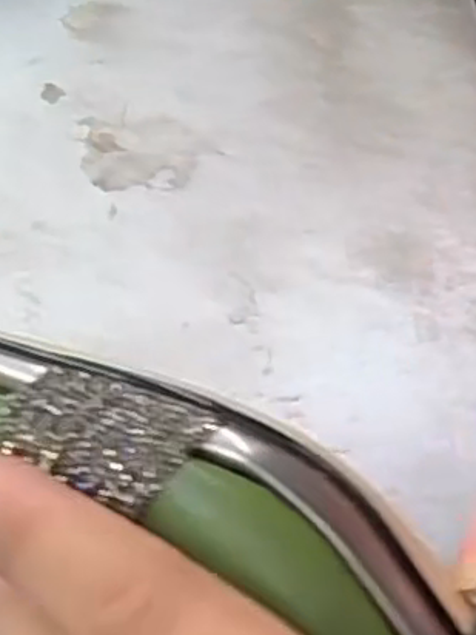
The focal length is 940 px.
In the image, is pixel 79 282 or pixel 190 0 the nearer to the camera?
pixel 79 282

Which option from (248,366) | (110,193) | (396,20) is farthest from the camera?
(396,20)

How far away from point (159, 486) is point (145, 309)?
119mm

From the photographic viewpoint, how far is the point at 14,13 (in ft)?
1.097

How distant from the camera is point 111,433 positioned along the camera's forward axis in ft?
0.527

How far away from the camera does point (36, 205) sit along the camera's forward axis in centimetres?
29.1

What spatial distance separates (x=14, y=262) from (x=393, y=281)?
0.367 feet

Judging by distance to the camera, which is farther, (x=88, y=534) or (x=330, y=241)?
(x=330, y=241)

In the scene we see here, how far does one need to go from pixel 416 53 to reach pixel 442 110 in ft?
0.093

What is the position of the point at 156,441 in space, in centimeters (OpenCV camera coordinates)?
(-1.4, 2.0, 15.9)

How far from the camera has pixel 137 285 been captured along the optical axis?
27.5cm

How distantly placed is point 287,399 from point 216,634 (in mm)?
127

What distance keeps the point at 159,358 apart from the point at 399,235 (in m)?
0.081

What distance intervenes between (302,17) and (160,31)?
0.052m

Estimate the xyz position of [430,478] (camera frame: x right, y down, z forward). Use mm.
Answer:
(48, 40, 246)

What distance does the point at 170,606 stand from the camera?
134mm

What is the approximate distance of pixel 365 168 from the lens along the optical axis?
29.5 cm

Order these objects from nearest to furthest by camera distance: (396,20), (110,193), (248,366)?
(248,366)
(110,193)
(396,20)

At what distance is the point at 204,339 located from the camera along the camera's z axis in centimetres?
26.6

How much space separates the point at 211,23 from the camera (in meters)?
0.333

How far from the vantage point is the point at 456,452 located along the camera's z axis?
0.814 ft

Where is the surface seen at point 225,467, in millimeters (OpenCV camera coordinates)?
(-2, 24, 159)

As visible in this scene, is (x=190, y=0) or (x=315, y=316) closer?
(x=315, y=316)
